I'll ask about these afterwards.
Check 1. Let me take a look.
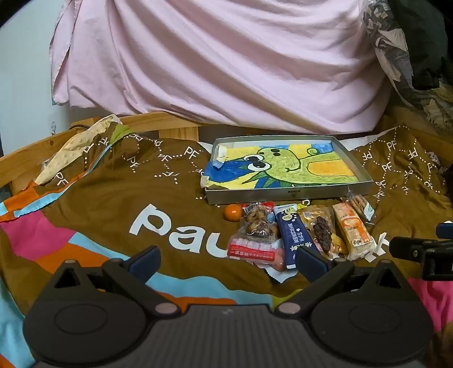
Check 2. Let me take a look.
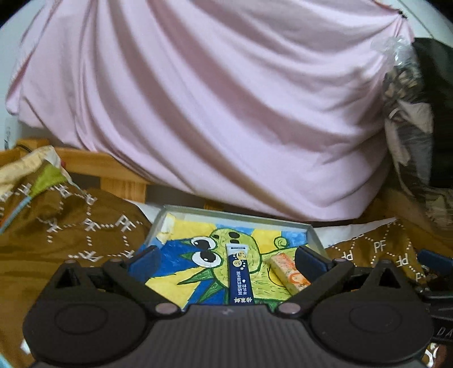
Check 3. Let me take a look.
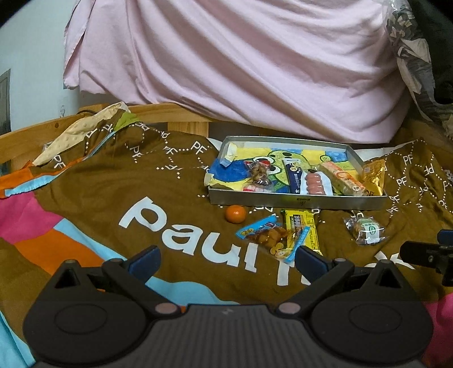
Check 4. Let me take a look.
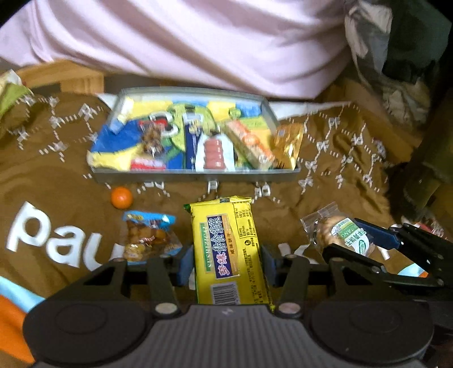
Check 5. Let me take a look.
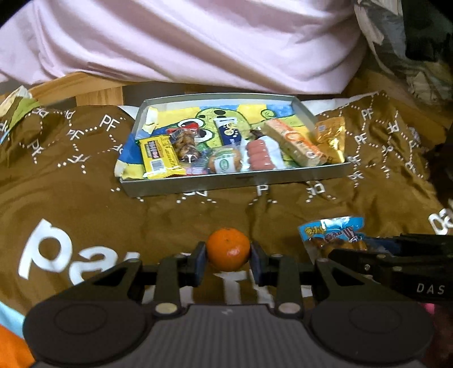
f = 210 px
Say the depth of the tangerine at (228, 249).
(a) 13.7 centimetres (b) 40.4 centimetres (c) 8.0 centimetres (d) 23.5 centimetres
(a) 13.7 centimetres
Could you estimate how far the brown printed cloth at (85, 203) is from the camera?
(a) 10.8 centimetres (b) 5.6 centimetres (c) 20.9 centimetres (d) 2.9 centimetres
(c) 20.9 centimetres
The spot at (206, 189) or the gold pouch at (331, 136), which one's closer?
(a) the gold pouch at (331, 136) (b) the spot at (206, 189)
(b) the spot at (206, 189)
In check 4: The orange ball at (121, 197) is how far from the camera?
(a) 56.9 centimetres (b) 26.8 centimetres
(b) 26.8 centimetres
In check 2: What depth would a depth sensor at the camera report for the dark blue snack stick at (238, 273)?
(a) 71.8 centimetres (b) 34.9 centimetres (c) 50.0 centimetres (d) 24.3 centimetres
(b) 34.9 centimetres
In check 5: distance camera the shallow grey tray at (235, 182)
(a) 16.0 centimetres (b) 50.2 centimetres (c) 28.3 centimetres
(c) 28.3 centimetres
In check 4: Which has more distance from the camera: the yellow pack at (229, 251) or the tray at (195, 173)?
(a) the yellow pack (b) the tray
(b) the tray
